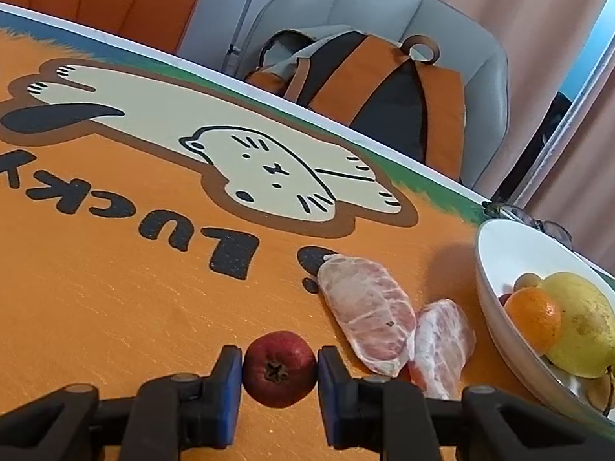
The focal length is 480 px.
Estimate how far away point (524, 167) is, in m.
1.618
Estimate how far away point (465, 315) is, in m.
0.311
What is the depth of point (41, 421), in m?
0.084
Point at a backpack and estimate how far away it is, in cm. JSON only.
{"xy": [356, 79], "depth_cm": 69.6}
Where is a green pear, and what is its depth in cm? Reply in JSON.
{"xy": [585, 350], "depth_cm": 25.8}
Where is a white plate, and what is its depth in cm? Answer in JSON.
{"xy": [510, 247], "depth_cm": 35.9}
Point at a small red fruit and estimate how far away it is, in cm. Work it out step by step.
Pixel: (280, 373)
Edge pixels: (279, 331), (279, 407)
Size in the image = 407 - 331 = 76 px
Actual size ~ 2.3 cm
Distance = focal length * actual size / size in the image = 480 * 2.3 / 76 = 14.5 cm
